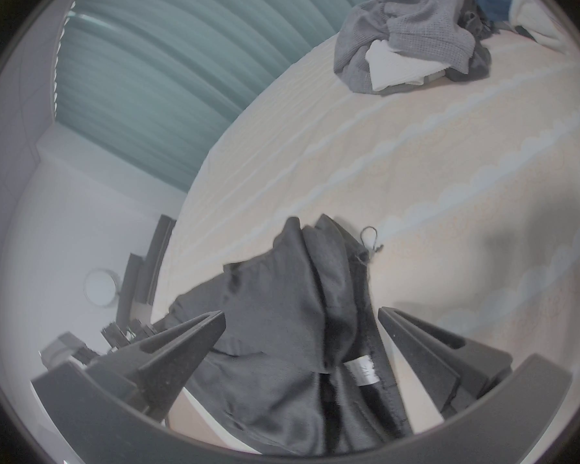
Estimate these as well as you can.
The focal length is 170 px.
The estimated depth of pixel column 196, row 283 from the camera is 13.9in.
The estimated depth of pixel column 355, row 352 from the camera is 3.7in.
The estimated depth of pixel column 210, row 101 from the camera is 45.9in.
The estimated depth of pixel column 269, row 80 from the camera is 40.6in.
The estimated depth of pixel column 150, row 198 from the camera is 74.7in.
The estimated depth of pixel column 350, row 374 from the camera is 3.5in.
